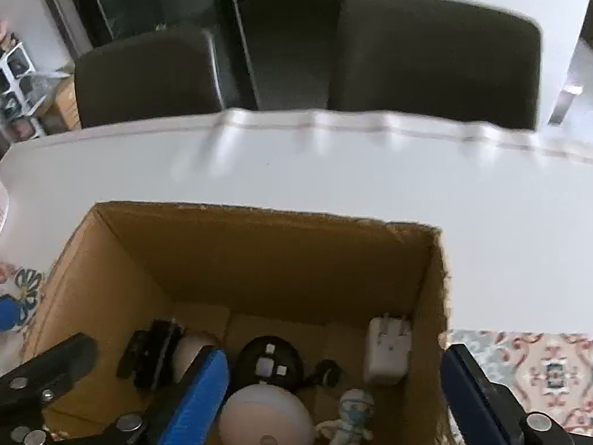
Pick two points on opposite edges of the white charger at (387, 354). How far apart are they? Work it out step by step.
Physical size ≈ 5.1 cm
Opposite edges: (385, 384), (390, 316)
Apparent size = √((390 − 385)² + (384 − 316)²) = 68 px
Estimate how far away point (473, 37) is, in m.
0.49
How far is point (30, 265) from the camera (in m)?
0.38
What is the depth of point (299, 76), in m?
1.78
